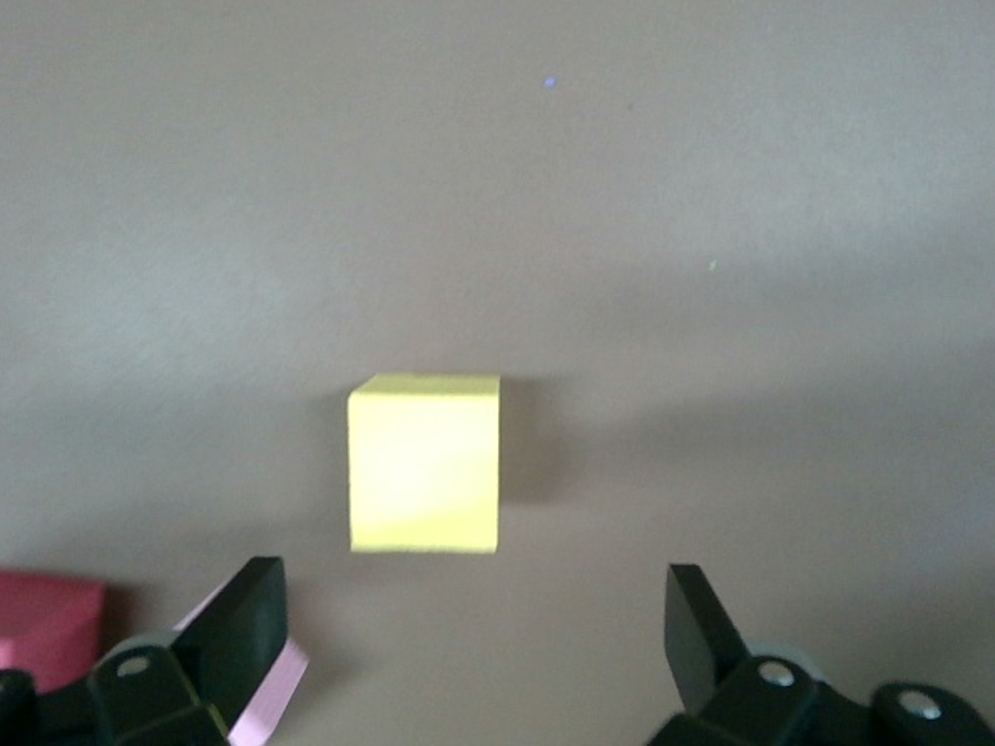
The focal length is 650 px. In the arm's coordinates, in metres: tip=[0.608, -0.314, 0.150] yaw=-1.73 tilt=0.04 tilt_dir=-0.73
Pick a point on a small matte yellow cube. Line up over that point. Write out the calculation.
Small matte yellow cube: at (423, 432)
Where the gripper would land: (486, 493)
Offset right in the picture ≈ -0.024 m
Offset up in the picture ≈ 0.025 m
Picture right, in the arm's axes = (cos(yaw), sin(yaw)) = (cos(-1.73), sin(-1.73)) = (-0.159, -0.987)
Picture up, in the arm's axes = (-sin(yaw), cos(yaw)) = (0.987, -0.159)
Move = offset right × picture right + offset up × picture up = -0.024 × (-0.159, -0.987) + 0.025 × (0.987, -0.159) = (0.028, 0.020) m
New position = tip + move = (0.608, -0.314) + (0.028, 0.020) = (0.636, -0.294) m
Distance to move = √(0.028² + 0.020²) = 0.034 m
Lined up before moving (within 0.02 m)? 0.034 ≥ 0.02, so no
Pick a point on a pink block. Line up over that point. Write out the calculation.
Pink block: at (37, 621)
Where the gripper would land: (486, 493)
Offset right in the picture ≈ -0.202 m
Offset up in the picture ≈ -0.060 m
Picture right, in the arm's axes = (cos(yaw), sin(yaw)) = (cos(-1.73), sin(-1.73)) = (-0.159, -0.987)
Picture up, in the arm's axes = (-sin(yaw), cos(yaw)) = (0.987, -0.159)
Move = offset right × picture right + offset up × picture up = -0.202 × (-0.159, -0.987) + (-0.060) × (0.987, -0.159) = (-0.027, 0.209) m
New position = tip + move = (0.608, -0.314) + (-0.027, 0.209) = (0.581, -0.105) m
Distance to move = √((-0.027)² + 0.209²) = 0.211 m
Lined up before moving (within 0.02 m)? 0.211 ≥ 0.02, so no
